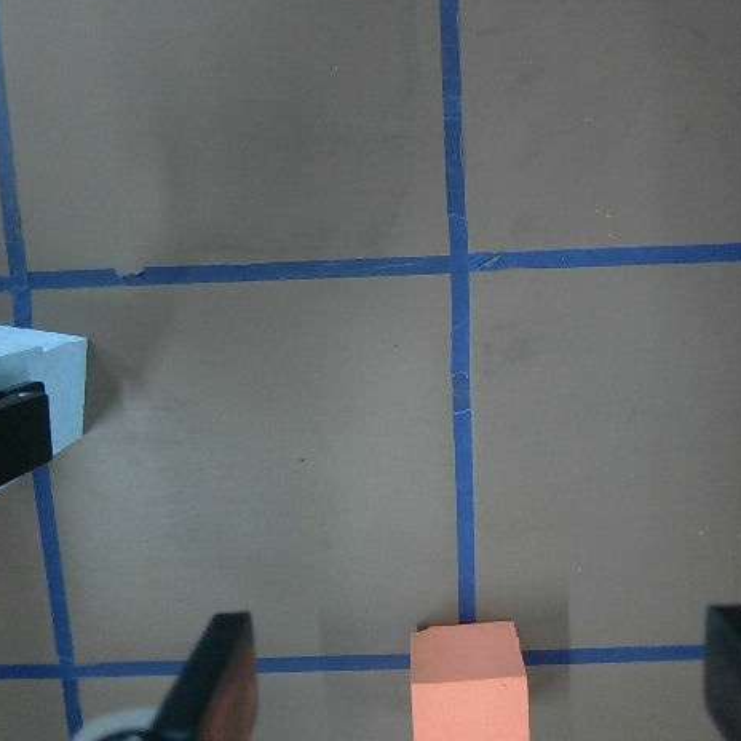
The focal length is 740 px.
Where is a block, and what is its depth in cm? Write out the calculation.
Location: (468, 673)
Edge pixels: (411, 686), (525, 680)
Size in pixels = √((525 − 411)² + (686 − 680)²) = 114 px
Real size ≈ 5.9 cm
Depth = focal length × real size / size in pixels = 740 × 5.9 / 114 = 38.3 cm
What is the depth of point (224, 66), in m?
0.39
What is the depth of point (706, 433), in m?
0.42
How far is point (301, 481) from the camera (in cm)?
42.9
